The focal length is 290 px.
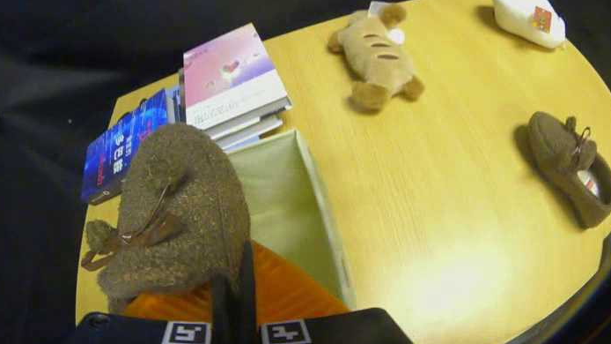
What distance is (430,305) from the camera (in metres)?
0.298

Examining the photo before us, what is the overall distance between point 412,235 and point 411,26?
1.598ft

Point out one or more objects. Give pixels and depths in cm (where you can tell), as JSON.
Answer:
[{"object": "white bottle", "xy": [525, 12]}, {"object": "plush toy", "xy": [375, 56], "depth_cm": 41.9}, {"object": "open box", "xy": [322, 215]}, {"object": "brown shoe", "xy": [181, 215]}, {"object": "table", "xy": [441, 215], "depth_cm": 35.5}]

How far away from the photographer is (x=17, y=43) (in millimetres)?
394

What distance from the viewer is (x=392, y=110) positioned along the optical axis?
0.451m

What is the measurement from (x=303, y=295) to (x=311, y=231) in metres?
0.267

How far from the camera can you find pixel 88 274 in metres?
0.404

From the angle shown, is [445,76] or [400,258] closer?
[400,258]

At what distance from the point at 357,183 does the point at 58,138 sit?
3.047 feet

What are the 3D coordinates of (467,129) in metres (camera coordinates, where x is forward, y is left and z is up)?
(0.400, -0.258, 0.063)

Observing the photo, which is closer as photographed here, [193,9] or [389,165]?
[389,165]

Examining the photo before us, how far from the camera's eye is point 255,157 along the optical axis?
29.3cm

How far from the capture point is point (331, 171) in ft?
1.404

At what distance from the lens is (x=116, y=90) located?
2.241ft

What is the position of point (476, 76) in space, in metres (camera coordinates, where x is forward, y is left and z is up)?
(0.436, -0.327, 0.176)

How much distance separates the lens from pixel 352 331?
7.4 cm

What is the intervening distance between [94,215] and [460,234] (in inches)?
24.84

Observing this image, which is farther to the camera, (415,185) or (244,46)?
(244,46)
